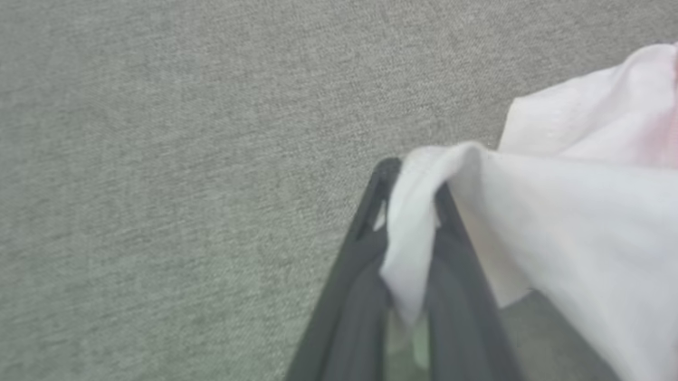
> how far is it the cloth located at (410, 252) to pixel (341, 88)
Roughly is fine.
9 cm.
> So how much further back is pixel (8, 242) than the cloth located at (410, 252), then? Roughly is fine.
8 cm.
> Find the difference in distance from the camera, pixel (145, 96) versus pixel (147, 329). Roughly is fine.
3 cm.
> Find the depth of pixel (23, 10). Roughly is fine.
20 cm.
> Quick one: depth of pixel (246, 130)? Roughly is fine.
15 cm.
